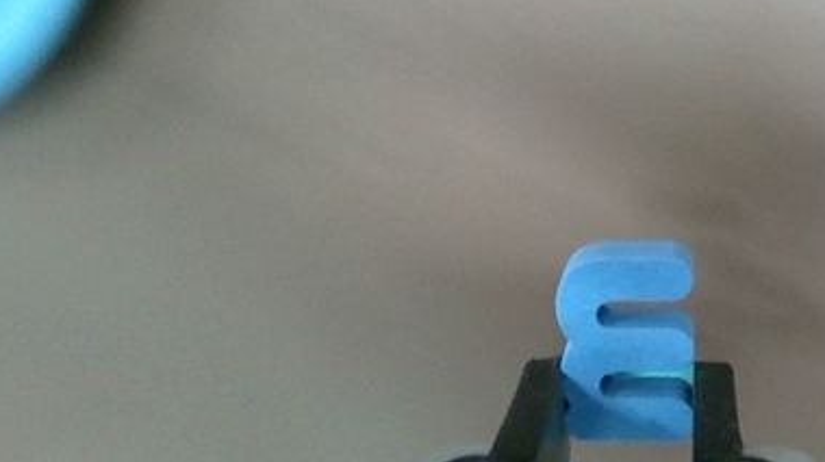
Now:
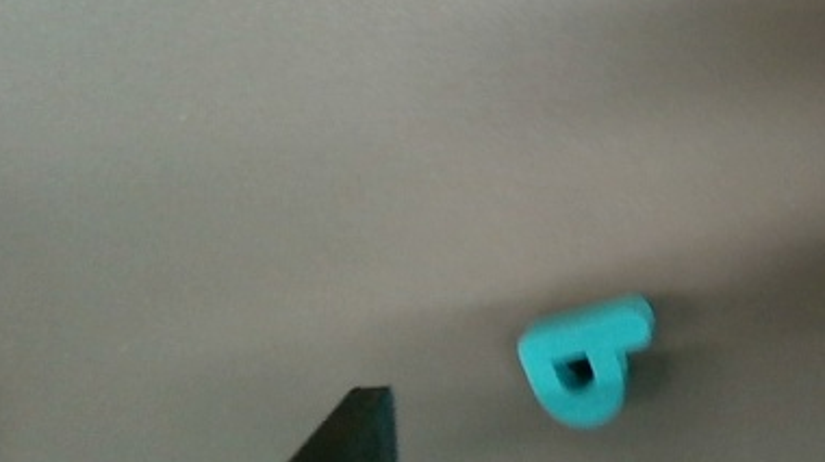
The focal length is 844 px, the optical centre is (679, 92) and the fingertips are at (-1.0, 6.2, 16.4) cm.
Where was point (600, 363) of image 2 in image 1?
[643, 313]
